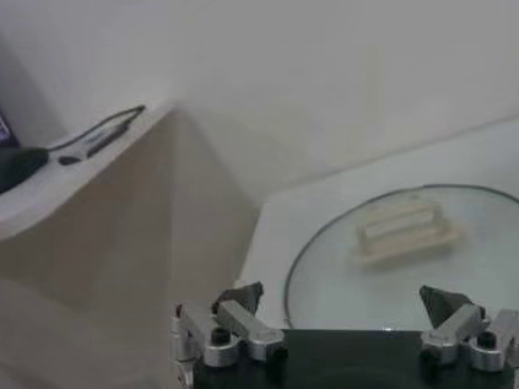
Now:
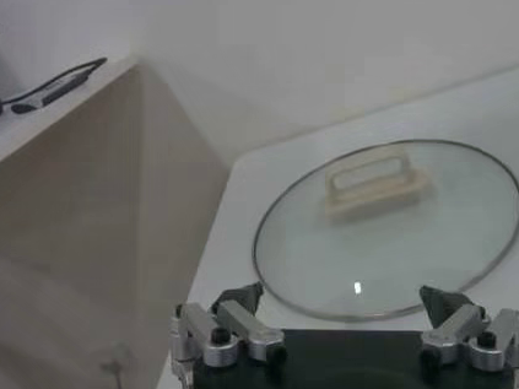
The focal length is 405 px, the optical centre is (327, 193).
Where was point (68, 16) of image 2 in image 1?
[110, 66]
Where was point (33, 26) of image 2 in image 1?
[78, 75]
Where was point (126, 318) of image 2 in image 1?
[153, 353]
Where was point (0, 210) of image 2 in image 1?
[39, 246]
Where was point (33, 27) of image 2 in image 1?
[78, 76]
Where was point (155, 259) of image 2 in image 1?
[183, 295]
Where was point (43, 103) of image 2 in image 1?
[87, 155]
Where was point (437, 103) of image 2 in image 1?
[466, 145]
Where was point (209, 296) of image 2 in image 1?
hidden
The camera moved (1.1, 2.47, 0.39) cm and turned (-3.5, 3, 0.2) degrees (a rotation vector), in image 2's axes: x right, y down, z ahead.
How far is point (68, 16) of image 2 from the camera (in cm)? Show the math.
Same point in image 1: (110, 66)
Lens distortion: small
Without the rotation = (110, 66) rotated by (3.5, -3, -0.2) degrees = (76, 35)
Shift in y = 35 - 16 = 19 px
Pixels from centre = 35 - 193 = -158 px
Depth = (focal length · move down - pixels from centre · move ahead) / shift = (405 · 2.47 - (-158) · 0.39) / 19 = (1000.35 - (-61.62)) / 19 = 1061.97 / 19 = 55.9 cm
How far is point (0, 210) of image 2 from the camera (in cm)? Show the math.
Same point in image 1: (39, 246)
Lens distortion: small
Without the rotation = (39, 246) rotated by (3.5, -3, -0.2) degrees = (8, 224)
Shift in y = 224 - 210 = 14 px
Pixels from centre = 224 - 193 = 31 px
Depth = (focal length · move down - pixels from centre · move ahead) / shift = (405 · 2.47 - 31 · 0.39) / 14 = (1000.35 - 12.09) / 14 = 988.26 / 14 = 70.6 cm
